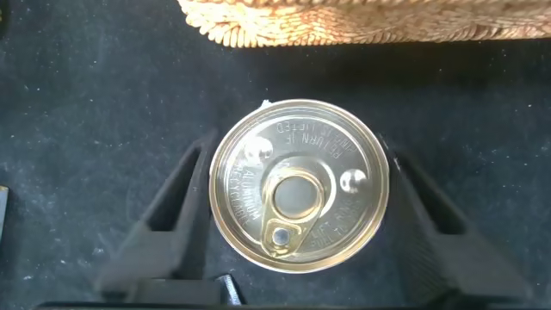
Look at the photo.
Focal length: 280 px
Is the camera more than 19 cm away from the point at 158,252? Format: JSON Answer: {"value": false}
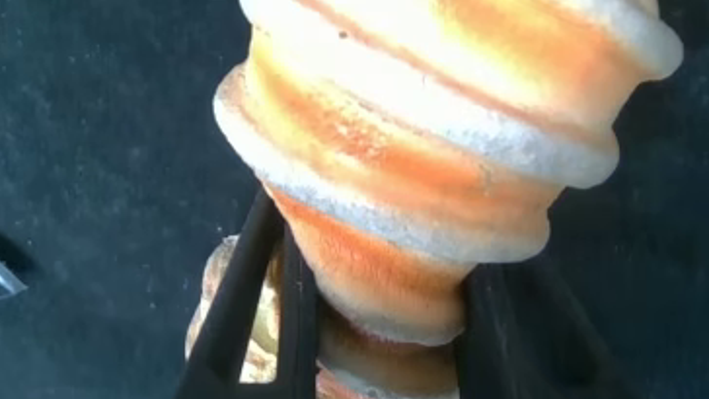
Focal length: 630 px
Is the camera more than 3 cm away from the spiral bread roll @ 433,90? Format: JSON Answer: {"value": true}
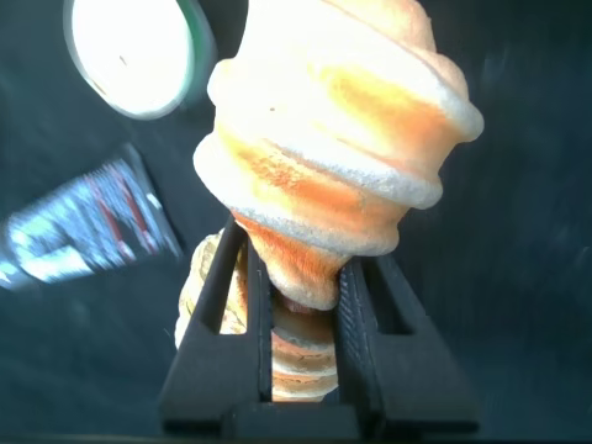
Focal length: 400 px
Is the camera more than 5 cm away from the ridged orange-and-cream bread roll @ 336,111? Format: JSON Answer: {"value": true}
